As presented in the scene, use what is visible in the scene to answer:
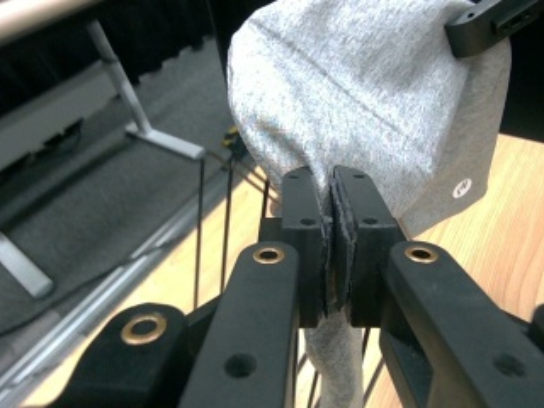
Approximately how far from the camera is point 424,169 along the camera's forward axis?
0.169 m

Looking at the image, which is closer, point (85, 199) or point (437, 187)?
point (437, 187)

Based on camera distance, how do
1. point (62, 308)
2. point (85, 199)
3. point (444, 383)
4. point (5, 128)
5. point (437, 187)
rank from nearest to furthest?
point (444, 383) < point (437, 187) < point (62, 308) < point (5, 128) < point (85, 199)

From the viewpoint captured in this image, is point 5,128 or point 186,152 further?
point 186,152

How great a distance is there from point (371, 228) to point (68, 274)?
1433 mm

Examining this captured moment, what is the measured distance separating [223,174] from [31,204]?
0.812 meters

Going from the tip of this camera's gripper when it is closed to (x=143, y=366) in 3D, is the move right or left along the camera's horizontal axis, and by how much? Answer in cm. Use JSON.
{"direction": "left", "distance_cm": 3.6}

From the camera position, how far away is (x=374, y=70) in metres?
0.166

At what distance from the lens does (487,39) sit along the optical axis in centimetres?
17.2

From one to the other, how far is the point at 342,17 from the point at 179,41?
96.51 inches

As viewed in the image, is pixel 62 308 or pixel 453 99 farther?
pixel 62 308

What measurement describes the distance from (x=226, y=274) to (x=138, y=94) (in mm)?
1988

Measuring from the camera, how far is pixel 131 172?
163.9cm

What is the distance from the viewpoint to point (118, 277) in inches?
49.56

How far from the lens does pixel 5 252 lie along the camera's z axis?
54.36 inches

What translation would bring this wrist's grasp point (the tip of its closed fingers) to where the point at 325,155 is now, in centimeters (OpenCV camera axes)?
(0.2, -1.9, 2.1)

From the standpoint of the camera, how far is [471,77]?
18.8cm

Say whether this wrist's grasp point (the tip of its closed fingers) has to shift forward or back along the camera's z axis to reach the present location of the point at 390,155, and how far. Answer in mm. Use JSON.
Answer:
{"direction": "forward", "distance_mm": 50}

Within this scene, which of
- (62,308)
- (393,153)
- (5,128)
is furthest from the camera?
(5,128)

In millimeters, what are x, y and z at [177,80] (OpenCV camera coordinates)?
(-543, -716, 2185)

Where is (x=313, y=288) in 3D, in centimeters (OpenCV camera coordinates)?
(1.0, 2.0, 8.7)

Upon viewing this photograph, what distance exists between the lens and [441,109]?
0.575ft

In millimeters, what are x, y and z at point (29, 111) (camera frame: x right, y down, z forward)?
(-876, -336, 1396)

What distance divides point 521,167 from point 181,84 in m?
2.004

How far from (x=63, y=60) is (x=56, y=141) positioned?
0.381 metres

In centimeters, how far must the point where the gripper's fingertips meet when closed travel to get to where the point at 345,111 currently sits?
6.4

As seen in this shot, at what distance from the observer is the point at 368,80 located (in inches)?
6.54
